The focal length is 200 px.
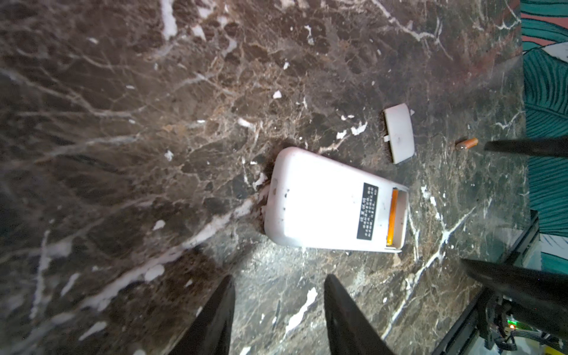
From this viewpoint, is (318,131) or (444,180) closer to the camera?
(318,131)

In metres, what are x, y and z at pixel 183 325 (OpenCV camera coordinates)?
(-0.047, 0.073, 0.100)

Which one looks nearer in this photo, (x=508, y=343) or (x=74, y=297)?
(x=74, y=297)

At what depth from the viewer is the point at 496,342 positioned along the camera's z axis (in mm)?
278

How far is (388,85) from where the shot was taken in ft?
0.61

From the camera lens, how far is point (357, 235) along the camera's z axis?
0.449 ft

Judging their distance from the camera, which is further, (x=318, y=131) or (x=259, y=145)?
(x=318, y=131)

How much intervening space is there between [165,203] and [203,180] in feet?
0.07

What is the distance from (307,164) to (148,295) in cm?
10.0

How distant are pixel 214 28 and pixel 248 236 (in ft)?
0.36

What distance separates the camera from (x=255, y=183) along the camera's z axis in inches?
4.71

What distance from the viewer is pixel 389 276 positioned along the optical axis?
7.36 inches

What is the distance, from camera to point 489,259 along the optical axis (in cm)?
32.0

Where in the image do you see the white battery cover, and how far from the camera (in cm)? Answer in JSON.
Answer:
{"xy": [398, 132], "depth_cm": 18.6}

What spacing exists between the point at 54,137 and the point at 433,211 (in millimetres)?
314

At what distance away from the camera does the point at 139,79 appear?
9.1 centimetres

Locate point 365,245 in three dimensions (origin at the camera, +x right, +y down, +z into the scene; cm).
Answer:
(6.3, 5.0, 14.2)

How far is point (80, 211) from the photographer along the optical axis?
0.267ft
